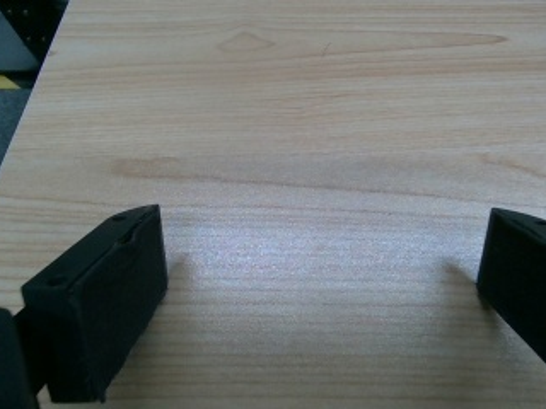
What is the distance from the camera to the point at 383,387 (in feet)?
0.291

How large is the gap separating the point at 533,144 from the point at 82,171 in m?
0.148

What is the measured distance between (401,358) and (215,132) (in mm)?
89

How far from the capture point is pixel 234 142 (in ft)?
0.408

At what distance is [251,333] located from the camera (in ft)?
0.314

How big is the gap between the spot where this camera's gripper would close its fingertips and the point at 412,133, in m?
0.047

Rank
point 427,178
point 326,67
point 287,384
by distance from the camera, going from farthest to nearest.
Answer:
point 326,67
point 427,178
point 287,384

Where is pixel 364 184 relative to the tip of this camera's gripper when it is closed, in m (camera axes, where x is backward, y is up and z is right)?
(-0.002, 0.014, 0.015)

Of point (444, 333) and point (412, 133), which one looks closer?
point (444, 333)

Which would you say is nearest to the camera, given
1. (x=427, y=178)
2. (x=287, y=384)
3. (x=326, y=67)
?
(x=287, y=384)

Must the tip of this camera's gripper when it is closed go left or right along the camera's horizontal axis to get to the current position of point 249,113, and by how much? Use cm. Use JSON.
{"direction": "left", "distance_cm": 2.1}

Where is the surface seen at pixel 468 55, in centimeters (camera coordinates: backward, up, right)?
(-14.0, 5.8, 7.5)

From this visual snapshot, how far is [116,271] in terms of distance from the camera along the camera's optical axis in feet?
0.227

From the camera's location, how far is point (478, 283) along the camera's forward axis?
9.8 cm

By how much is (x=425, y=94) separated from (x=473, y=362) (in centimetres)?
8.9

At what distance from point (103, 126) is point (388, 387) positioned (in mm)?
119

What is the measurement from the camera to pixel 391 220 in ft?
0.357

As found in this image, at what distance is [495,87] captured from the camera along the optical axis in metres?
0.132

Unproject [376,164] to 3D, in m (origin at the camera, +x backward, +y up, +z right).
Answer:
(-0.118, 0.013, 0.033)

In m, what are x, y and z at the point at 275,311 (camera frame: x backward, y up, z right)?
(-0.098, -0.028, 0.001)

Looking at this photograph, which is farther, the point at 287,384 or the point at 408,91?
the point at 408,91

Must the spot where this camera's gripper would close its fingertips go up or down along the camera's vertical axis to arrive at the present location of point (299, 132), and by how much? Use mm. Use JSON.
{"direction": "up", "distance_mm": 32}

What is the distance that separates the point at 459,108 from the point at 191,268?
0.105 meters

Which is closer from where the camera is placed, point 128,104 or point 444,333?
point 444,333

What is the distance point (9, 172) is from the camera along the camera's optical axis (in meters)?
0.122

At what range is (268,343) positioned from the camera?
0.095 metres

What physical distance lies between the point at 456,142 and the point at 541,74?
50 mm
